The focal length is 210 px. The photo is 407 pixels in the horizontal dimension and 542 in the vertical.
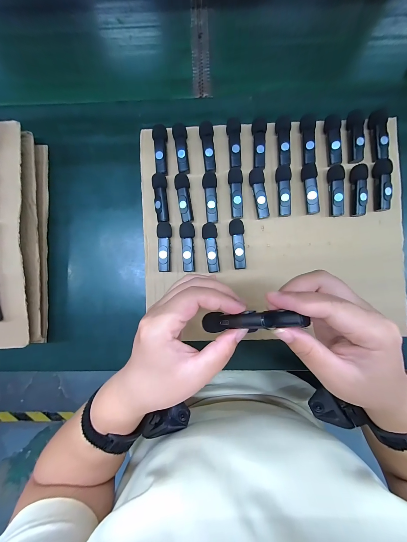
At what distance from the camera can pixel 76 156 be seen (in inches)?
12.47

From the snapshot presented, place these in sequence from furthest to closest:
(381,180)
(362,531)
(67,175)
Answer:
(67,175) > (381,180) > (362,531)

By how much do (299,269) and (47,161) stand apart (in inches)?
15.74

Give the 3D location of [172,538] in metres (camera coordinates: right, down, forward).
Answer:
(-0.022, 0.190, 0.150)

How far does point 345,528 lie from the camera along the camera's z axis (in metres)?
0.154

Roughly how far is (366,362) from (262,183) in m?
0.223

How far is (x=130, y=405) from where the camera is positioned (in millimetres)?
174

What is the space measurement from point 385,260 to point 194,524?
1.122 feet

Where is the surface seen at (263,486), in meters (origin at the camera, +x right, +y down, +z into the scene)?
(0.050, 0.180, 0.175)

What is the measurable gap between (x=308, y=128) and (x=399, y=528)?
0.394m

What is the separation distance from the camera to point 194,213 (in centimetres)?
29.4

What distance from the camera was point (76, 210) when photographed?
0.316 m

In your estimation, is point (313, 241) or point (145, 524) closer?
point (145, 524)

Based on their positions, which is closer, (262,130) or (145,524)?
(145,524)

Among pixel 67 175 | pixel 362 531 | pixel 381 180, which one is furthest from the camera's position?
pixel 67 175

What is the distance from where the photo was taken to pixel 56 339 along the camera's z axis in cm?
31.9

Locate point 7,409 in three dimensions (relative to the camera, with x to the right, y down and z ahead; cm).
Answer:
(-91.9, 64.8, 98.7)

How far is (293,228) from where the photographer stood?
0.940ft

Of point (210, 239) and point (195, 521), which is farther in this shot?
point (210, 239)

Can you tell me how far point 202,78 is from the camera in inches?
12.95

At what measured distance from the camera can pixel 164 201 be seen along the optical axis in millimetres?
278

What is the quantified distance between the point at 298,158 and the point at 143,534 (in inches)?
16.02

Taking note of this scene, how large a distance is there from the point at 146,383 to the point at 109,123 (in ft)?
1.184
